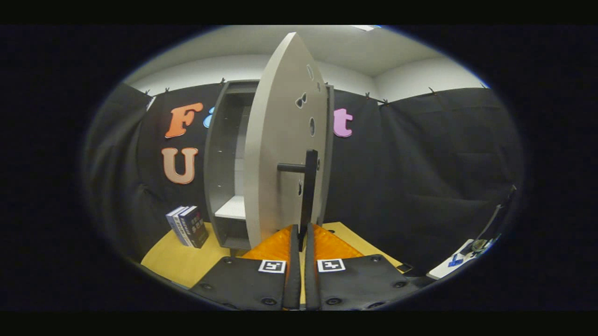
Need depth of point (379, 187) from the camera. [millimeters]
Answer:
Looks like 1114 mm.
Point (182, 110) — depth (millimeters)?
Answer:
Maybe 722 mm.
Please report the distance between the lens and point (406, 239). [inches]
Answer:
It's 33.4 in away.
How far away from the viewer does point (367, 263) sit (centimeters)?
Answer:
6.6 cm.
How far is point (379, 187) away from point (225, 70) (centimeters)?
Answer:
Straight line: 179.3 cm.
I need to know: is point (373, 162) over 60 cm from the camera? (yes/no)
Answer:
Yes.
